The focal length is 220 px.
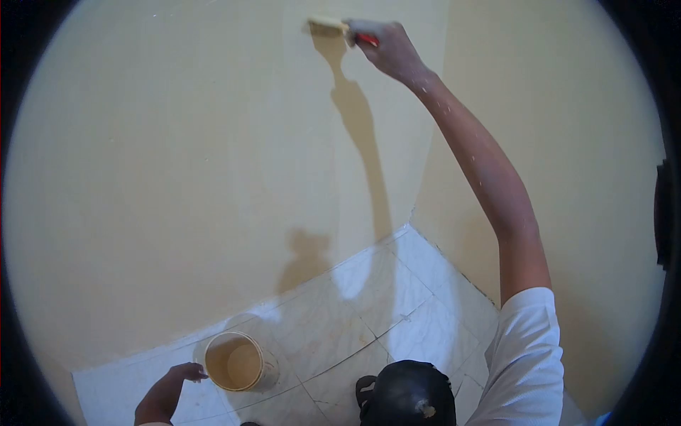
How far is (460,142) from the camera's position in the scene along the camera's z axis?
251mm

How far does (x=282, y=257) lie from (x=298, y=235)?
0.095 meters

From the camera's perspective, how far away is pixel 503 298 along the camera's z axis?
0.659 feet

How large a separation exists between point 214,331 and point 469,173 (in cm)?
89.2

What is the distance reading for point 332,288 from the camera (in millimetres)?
787

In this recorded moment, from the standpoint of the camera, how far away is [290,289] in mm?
775

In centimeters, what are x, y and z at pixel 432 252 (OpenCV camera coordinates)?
(41.6, 17.8, 91.5)

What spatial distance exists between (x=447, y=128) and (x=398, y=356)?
26.93 inches

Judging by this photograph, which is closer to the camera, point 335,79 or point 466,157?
point 466,157

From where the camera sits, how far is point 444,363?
0.559 m

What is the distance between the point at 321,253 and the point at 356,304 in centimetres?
22.5

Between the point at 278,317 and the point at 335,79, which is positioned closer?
the point at 335,79

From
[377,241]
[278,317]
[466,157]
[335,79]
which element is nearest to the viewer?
[466,157]

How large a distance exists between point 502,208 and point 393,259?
706 millimetres

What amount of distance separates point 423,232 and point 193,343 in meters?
1.100

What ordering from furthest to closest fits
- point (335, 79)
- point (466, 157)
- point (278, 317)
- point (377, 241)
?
point (377, 241) > point (278, 317) > point (335, 79) > point (466, 157)

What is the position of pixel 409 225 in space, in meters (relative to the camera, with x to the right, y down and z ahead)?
(0.332, 0.060, 1.018)

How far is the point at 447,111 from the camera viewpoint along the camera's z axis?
24.5 centimetres

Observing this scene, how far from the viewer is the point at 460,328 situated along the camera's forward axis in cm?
65.8

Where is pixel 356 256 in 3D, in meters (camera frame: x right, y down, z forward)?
(0.068, 0.183, 0.914)

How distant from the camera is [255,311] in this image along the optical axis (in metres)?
0.712

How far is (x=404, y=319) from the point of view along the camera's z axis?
0.693 m
